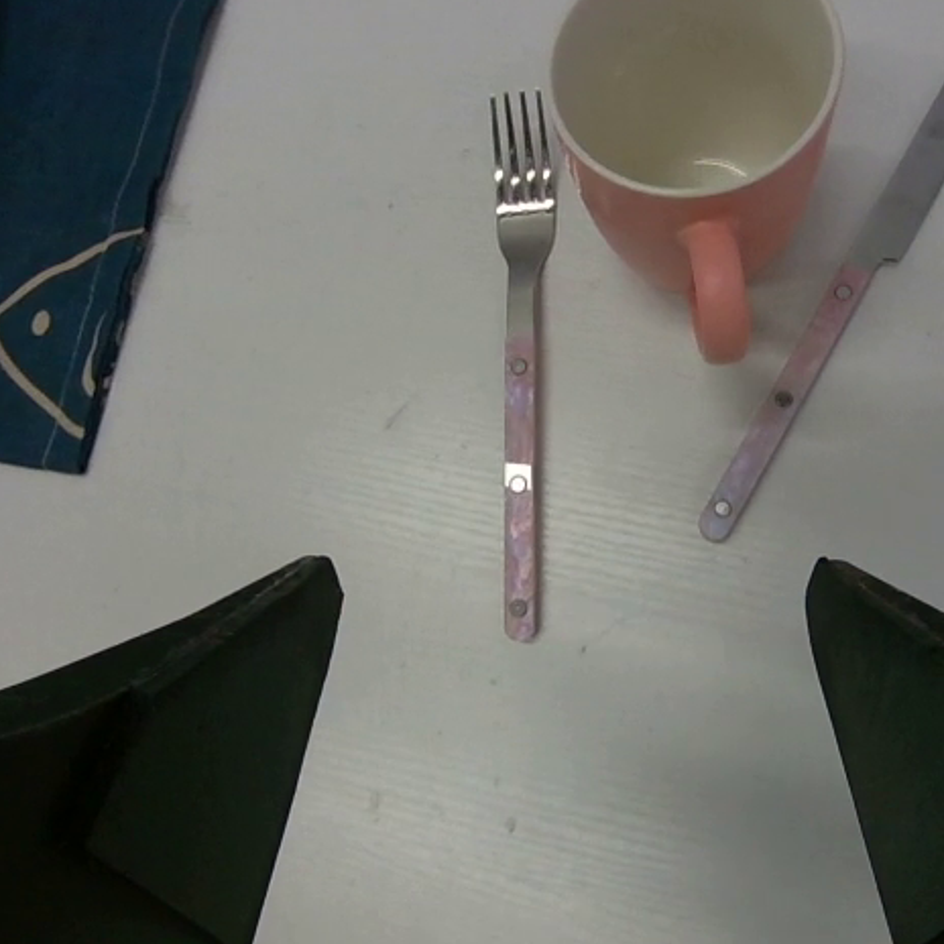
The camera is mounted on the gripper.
Would an arrow drawn from the gripper pointing toward the mug handle aim to the left or right?
[A] left [B] right
[B] right
With pixel x increasing to the right, is the mug handle's x-coordinate minus the image centre's x positive or negative?
[A] negative [B] positive
[B] positive
